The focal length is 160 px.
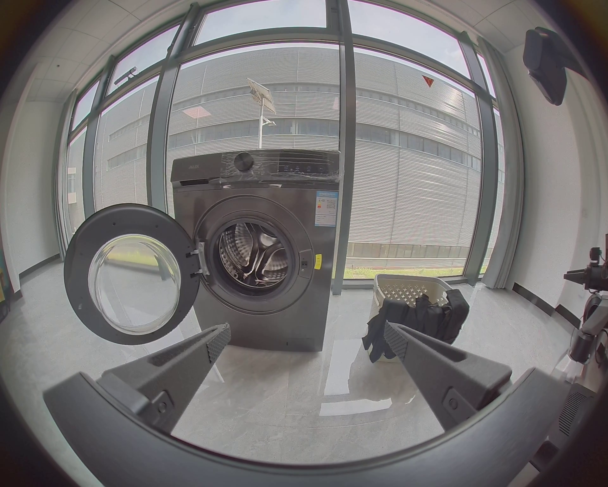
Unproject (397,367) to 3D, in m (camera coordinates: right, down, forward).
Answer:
(0.432, 0.571, 0.577)

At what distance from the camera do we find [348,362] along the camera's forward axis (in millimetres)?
637

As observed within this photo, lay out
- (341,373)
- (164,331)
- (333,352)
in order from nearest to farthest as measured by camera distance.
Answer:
(164,331) < (341,373) < (333,352)

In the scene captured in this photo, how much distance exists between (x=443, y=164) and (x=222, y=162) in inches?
61.30

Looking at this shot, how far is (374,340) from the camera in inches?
22.10

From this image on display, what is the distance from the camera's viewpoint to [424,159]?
3.315 ft

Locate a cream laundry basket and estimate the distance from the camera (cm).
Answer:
(405, 290), 74.6 cm

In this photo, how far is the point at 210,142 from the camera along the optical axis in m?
1.03

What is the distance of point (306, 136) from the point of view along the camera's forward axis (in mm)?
1002

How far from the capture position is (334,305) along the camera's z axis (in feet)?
3.52

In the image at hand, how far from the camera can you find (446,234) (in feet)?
3.93

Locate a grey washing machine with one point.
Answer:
[259, 248]

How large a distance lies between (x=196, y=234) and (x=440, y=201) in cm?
167.0

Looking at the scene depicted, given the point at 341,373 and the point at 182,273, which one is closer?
the point at 182,273

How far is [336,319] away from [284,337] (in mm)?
398

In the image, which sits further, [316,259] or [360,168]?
[360,168]

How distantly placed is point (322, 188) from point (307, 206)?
7.2cm

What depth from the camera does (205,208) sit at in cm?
50.6

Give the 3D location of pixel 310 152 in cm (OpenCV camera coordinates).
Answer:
(2.2, -27.3, 45.9)
